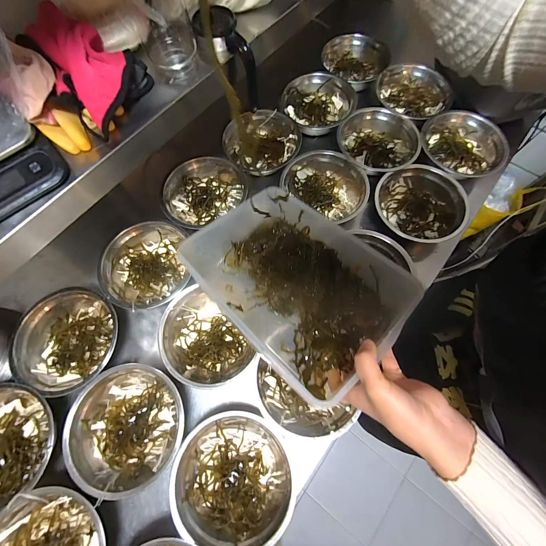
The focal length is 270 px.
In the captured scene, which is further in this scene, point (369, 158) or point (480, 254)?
point (480, 254)

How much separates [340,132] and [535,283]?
1.928 ft

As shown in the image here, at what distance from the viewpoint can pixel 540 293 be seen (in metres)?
0.221

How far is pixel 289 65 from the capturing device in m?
0.823

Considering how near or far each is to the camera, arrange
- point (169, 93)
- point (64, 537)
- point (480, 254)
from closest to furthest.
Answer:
1. point (169, 93)
2. point (64, 537)
3. point (480, 254)

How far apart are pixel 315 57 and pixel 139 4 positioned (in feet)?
2.047

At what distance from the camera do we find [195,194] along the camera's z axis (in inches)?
24.87

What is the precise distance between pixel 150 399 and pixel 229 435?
0.524ft

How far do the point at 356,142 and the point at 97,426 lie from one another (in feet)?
2.677

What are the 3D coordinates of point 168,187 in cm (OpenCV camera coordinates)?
(-24.7, -20.4, 63.6)

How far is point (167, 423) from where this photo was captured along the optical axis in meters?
0.481

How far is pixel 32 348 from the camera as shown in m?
0.527

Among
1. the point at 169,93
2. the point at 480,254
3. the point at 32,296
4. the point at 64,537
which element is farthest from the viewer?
the point at 480,254

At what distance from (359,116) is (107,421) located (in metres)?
0.852

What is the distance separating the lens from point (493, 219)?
0.997 meters

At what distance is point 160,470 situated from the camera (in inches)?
16.92

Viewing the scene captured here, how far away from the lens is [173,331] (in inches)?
21.71

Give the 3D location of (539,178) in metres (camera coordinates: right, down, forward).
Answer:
(1.021, -0.360, 1.026)

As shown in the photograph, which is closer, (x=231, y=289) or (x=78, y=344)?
(x=231, y=289)

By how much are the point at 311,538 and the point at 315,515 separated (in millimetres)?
75

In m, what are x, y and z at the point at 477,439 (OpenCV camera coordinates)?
(0.182, 0.148, 0.238)

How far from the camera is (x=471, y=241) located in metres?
1.075

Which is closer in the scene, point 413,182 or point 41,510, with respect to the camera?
point 41,510
